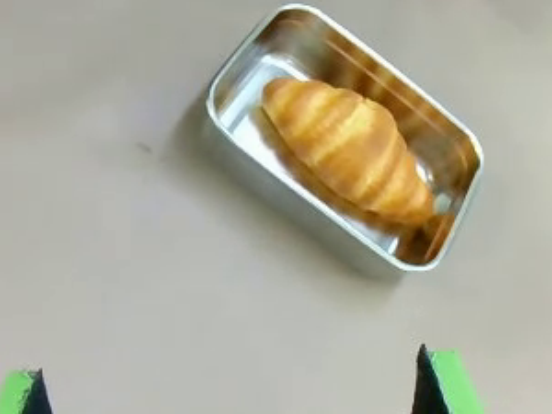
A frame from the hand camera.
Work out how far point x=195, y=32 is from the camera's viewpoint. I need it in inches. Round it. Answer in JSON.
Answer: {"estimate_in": 19}
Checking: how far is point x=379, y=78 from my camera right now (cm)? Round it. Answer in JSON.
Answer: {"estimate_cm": 46}
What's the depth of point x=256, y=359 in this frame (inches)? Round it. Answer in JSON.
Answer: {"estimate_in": 16}
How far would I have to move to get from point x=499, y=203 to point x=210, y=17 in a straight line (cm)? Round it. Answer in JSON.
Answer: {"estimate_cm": 27}
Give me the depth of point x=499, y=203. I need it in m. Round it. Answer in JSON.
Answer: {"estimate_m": 0.53}
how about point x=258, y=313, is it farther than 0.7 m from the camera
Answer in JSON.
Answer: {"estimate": false}
